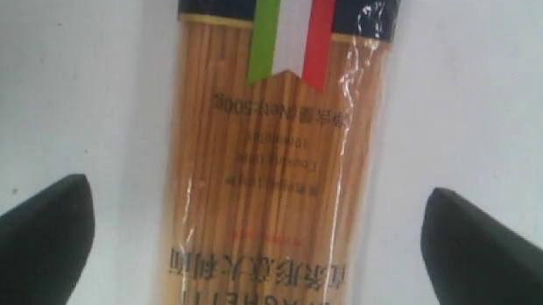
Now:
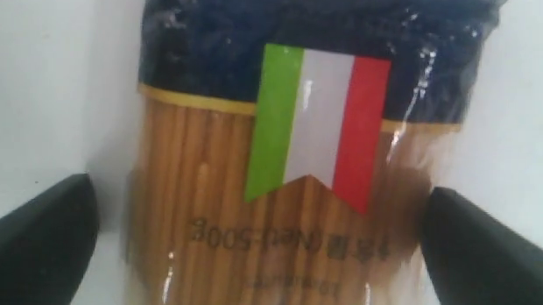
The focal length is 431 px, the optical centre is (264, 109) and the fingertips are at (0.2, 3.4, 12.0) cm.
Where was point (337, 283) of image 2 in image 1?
[306, 139]
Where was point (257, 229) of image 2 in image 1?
[255, 102]
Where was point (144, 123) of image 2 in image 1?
[183, 37]
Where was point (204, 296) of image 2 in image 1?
[222, 144]
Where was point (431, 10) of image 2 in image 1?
out of view
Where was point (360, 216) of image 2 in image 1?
[320, 94]
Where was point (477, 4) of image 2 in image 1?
out of view
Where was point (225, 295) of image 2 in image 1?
[235, 144]
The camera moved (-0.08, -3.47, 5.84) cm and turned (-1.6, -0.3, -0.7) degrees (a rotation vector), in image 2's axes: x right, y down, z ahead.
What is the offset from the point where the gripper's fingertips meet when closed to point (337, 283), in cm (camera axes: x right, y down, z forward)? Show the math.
Match in image 1: (306, 139)
Lens distortion: small
Without the rotation = (306, 139) rotated by (1.6, 0.3, 0.7) degrees = (308, 127)
Parallax in y = 127 - 283 = -156 px
Pixels from centre = 127 - 109 = 18 px
Depth = (focal length * move down - pixels from centre * move ahead) / parallax = (431 * (-3.47) - 18 * 5.84) / (-156) = (-1495.57 - 105.12) / (-156) = -1600.69 / (-156) = 10.3 cm
Right of the camera = (x - centre x) * depth / focal length = (337 - 264) * 10.3 / 431 = 1.7 cm
Down from the camera = (y - centre y) * depth / focal length = (283 - 109) * 10.3 / 431 = 4.2 cm
Offset = (right, down, depth) - fingertips = (1.7, 4.2, 10.3) - (0.2, 3.4, 12.0) = (1.5, 0.8, -1.7) cm
Would closing now pinch that exact spot? yes
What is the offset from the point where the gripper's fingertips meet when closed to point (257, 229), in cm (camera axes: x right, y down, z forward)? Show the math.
Match in image 1: (255, 102)
Lens distortion: small
Without the rotation = (255, 102) rotated by (1.6, 0.3, 0.7) degrees = (257, 90)
Parallax in y = 90 - 229 = -139 px
Pixels from centre = 90 - 109 = -19 px
Depth = (focal length * move down - pixels from centre * move ahead) / parallax = (431 * (-3.47) - (-19) * 5.84) / (-139) = (-1495.57 - (-110.96)) / (-139) = -1384.61 / (-139) = 10.0 cm
Right of the camera = (x - centre x) * depth / focal length = (257 - 264) * 10.0 / 431 = -0.2 cm
Down from the camera = (y - centre y) * depth / focal length = (229 - 109) * 10.0 / 431 = 2.8 cm
Offset = (right, down, depth) - fingertips = (-0.2, 2.8, 10.0) - (0.2, 3.4, 12.0) = (-0.4, -0.6, -2.0) cm
Would closing now pinch that exact spot? maybe
